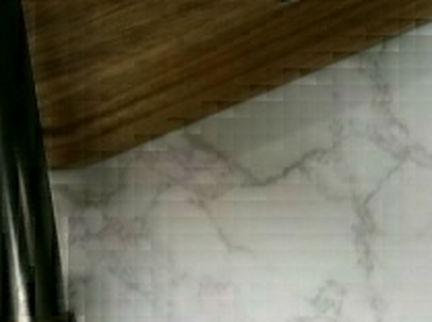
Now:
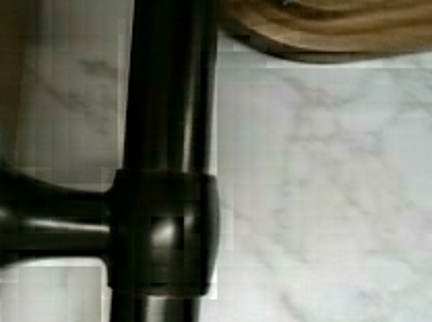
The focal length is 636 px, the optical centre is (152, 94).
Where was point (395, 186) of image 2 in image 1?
[167, 261]
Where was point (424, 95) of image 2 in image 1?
[176, 170]
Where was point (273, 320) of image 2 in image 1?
out of view
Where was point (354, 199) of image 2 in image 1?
[133, 282]
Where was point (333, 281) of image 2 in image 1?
out of view
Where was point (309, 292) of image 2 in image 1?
out of view
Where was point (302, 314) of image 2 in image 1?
out of view
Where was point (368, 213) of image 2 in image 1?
[148, 292]
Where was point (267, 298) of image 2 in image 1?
out of view
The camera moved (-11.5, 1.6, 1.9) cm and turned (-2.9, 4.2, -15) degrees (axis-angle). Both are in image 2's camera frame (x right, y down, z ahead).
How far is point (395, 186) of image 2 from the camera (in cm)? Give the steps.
In image 1: (167, 261)
Lens distortion: small
Corrected for the turn = (167, 261) rotated by (2.9, -4.2, 15) degrees = (82, 220)
Shift in x = 82 - 395 = -313 px
Pixels from centre = 82 - 152 = -70 px
Depth = (focal length * move right - pixels from centre * move ahead) / shift = (636 * (-11.5) - (-70) * 1.9) / (-313) = (-7314 - (-133)) / (-313) = -7181 / (-313) = 22.9 cm
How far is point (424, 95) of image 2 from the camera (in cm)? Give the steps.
In image 1: (176, 170)
Lens distortion: small
Corrected for the turn = (176, 170) rotated by (2.9, -4.2, 15) degrees = (114, 135)
Shift in x = 114 - 424 = -310 px
Pixels from centre = 114 - 152 = -38 px
Depth = (focal length * move right - pixels from centre * move ahead) / shift = (636 * (-11.5) - (-38) * 1.9) / (-310) = (-7314 - (-72.2)) / (-310) = -7241.8 / (-310) = 23.4 cm
